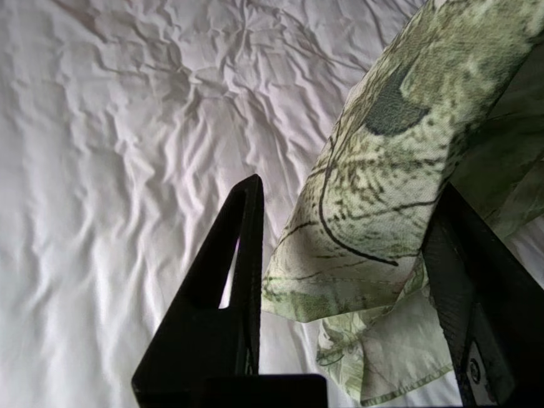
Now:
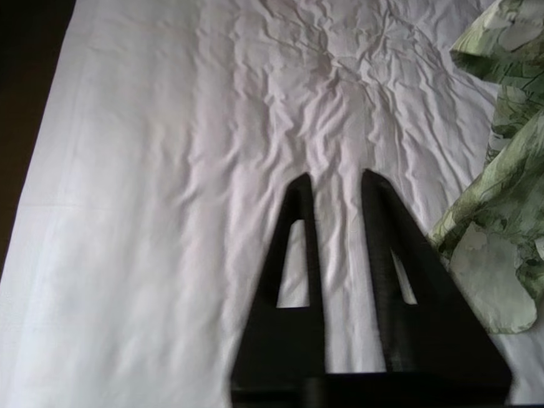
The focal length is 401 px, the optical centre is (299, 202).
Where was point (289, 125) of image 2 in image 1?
[150, 172]
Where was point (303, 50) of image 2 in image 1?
[150, 75]
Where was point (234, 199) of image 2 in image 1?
[100, 281]
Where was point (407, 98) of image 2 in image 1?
[284, 101]
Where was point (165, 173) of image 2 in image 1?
[5, 276]
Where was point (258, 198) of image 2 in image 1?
[128, 272]
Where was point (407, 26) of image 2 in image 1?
[271, 12]
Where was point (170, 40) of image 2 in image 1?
out of view
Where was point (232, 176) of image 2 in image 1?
[92, 255]
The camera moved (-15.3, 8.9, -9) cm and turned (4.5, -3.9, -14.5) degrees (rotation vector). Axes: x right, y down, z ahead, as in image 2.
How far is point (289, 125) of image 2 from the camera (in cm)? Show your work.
Same point in image 1: (150, 172)
Lens distortion: small
Corrected for the turn = (150, 172) rotated by (-4.5, 3.9, 14.5) degrees = (189, 172)
Shift in x = 189 − 289 = -100 px
Pixels from centre = 189 − 299 = -110 px
Depth = (focal length × move right − pixels from centre × move ahead) / shift = (401 × (-15.3) − (-110) × (-9)) / (-100) = (-6135.3 − 990) / (-100) = -7125.3 / (-100) = 71.3 cm
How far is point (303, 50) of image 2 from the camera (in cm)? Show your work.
Same point in image 1: (150, 75)
Lens distortion: small
Corrected for the turn = (150, 75) rotated by (-4.5, 3.9, 14.5) degrees = (214, 83)
Shift in x = 214 − 303 = -89 px
Pixels from centre = 214 − 299 = -85 px
Depth = (focal length × move right − pixels from centre × move ahead) / shift = (401 × (-15.3) − (-85) × (-9)) / (-89) = (-6135.3 − 765) / (-89) = -6900.3 / (-89) = 77.5 cm
